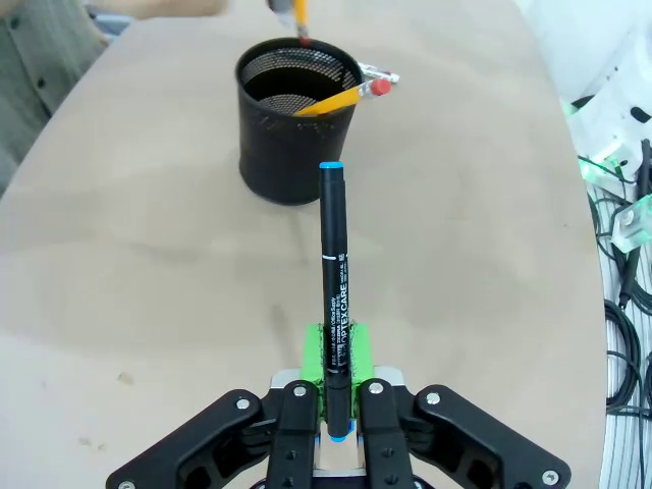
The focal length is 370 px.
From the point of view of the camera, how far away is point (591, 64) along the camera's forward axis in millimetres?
1301

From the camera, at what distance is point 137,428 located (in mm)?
199

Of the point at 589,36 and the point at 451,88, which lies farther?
the point at 589,36

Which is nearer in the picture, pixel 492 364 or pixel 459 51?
pixel 492 364

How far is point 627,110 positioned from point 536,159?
1.150 feet

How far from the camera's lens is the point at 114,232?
0.25 metres

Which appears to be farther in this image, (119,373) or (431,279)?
(431,279)

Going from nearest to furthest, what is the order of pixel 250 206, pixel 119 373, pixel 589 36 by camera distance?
pixel 119 373 → pixel 250 206 → pixel 589 36

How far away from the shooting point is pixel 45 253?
0.23m

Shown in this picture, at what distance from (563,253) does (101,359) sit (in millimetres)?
409

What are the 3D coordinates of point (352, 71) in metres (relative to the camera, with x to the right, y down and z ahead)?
(0.018, -0.115, 0.222)

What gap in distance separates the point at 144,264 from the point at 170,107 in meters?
0.16

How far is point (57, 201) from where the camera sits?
25.1 cm

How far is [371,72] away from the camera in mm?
360

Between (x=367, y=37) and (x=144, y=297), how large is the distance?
37.7 centimetres

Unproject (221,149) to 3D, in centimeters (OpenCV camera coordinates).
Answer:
(-8.7, -8.4, 29.5)

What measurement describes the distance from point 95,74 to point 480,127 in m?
0.42

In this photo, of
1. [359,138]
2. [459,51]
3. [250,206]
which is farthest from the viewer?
[459,51]

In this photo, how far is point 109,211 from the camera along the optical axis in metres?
0.26

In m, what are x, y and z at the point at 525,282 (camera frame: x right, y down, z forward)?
(0.175, 0.029, 0.292)

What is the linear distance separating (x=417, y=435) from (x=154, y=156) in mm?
286

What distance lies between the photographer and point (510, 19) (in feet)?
1.73

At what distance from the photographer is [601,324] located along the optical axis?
0.950 ft
